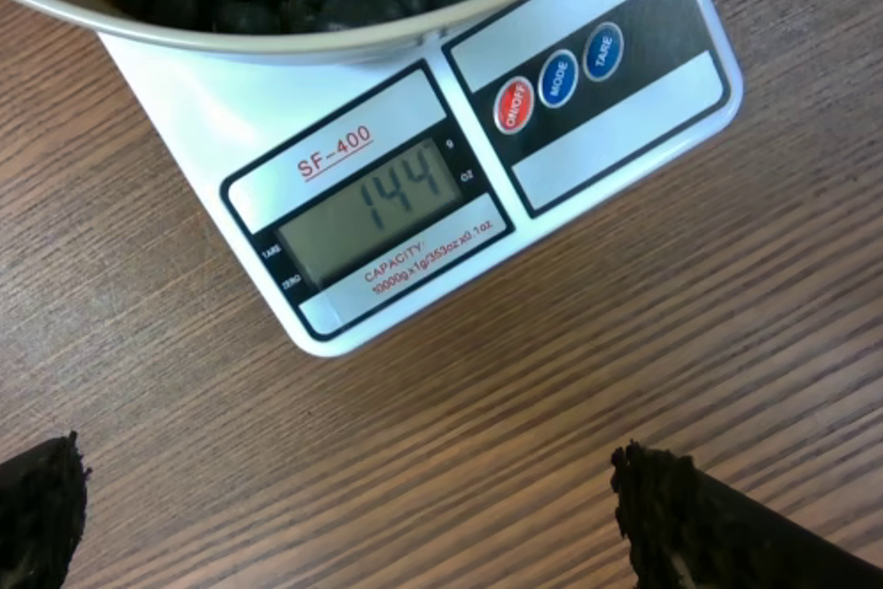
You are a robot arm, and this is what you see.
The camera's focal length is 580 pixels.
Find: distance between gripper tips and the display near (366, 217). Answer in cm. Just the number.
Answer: 8.5
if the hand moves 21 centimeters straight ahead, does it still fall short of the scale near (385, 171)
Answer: No.
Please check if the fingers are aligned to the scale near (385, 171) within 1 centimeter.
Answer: No.
